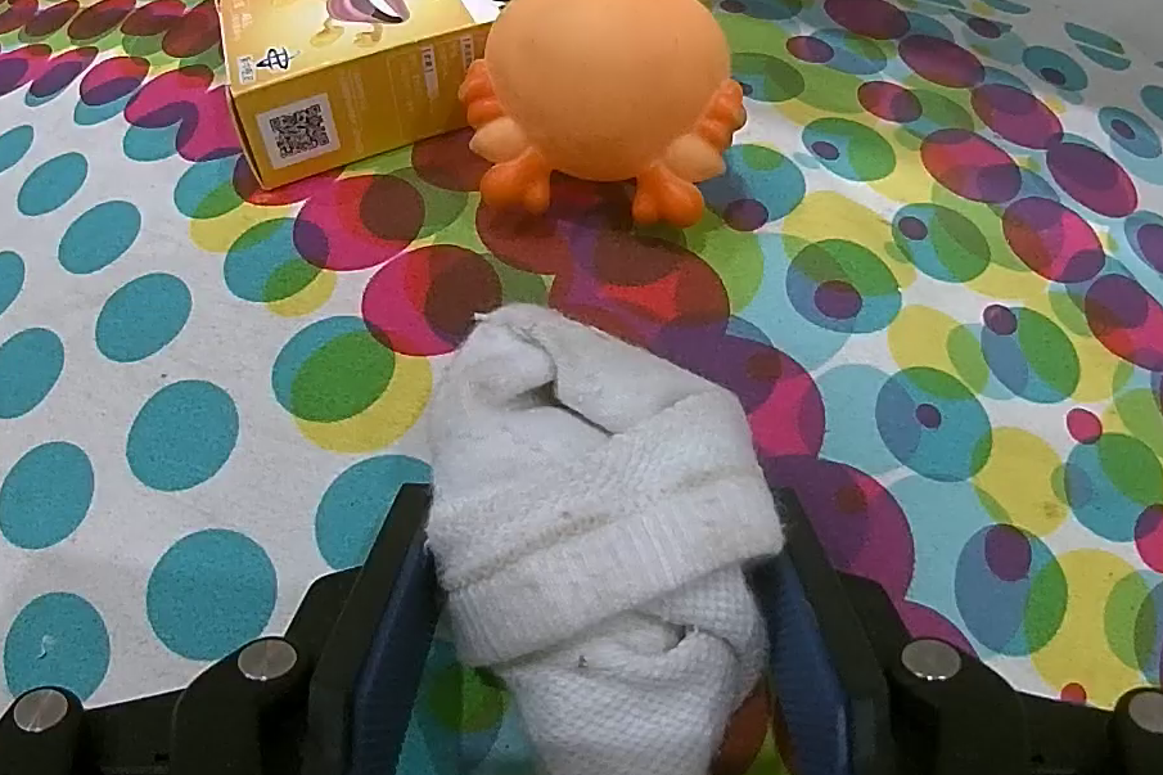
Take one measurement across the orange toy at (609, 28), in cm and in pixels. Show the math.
Real span ≈ 4.6 cm
Edges: (499, 16), (725, 41)
Span in the image = √((725 - 499)² + (41 - 16)²) = 227 px
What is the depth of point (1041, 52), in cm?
22.2
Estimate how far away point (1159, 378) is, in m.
0.143
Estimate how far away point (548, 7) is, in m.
0.147
